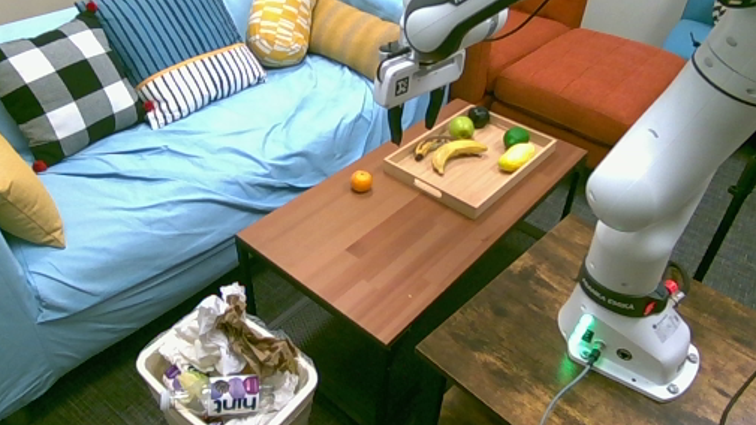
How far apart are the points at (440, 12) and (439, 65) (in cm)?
24.2
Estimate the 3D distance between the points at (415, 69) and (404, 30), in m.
0.155
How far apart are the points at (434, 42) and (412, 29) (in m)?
0.039
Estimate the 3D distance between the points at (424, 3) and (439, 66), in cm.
23.7
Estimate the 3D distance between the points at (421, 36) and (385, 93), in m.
0.168
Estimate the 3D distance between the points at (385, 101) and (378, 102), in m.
0.016
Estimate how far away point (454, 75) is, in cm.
109.9
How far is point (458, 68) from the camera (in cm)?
109.7
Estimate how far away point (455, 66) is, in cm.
108.9
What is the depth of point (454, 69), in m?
1.091
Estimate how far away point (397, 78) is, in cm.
99.8
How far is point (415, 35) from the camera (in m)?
0.854
